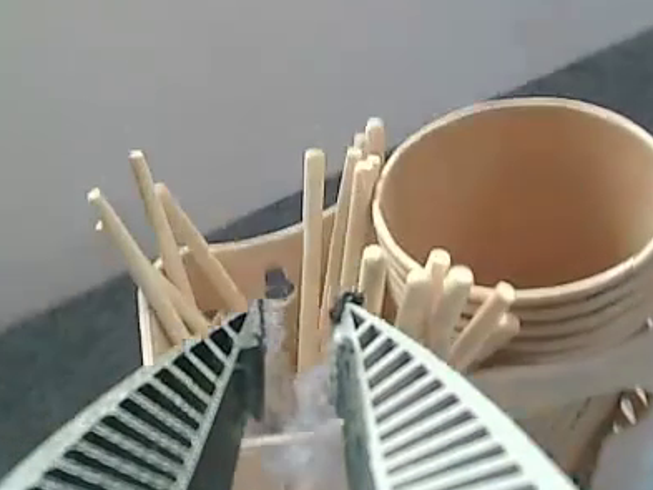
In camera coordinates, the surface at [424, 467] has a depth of 0.092 m.
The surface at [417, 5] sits 0.463 m from the camera.
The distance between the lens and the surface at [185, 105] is 0.423 m.
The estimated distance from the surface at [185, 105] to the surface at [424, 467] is 0.360 m.
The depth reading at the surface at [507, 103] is 0.223 m.
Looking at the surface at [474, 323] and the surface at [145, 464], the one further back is the surface at [474, 323].
